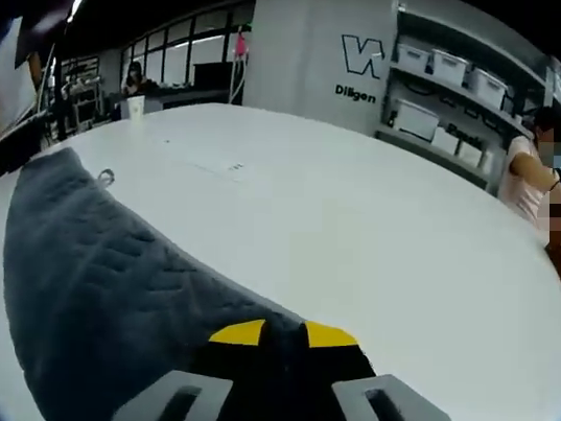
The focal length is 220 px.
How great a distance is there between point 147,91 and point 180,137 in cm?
264.9

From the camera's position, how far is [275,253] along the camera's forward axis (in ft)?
0.602

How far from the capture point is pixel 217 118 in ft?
2.154

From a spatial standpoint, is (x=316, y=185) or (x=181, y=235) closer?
(x=181, y=235)

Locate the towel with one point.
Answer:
(88,275)

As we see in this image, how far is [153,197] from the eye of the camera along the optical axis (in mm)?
229

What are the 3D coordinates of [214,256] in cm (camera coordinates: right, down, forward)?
(-5.3, 3.7, 17.0)

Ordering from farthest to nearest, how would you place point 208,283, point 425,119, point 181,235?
1. point 425,119
2. point 181,235
3. point 208,283

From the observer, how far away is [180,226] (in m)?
0.195

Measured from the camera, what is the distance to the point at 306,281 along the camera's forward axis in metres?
0.162

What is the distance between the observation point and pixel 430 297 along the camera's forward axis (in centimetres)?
15.6

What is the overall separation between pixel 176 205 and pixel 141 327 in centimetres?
14.8

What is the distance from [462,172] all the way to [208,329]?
2.554m

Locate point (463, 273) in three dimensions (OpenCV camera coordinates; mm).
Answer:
(215, 70, 185)

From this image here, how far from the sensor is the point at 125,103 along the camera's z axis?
82.44 inches

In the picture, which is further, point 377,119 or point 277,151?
point 377,119

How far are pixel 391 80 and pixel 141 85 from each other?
3.196 meters

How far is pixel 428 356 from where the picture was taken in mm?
107
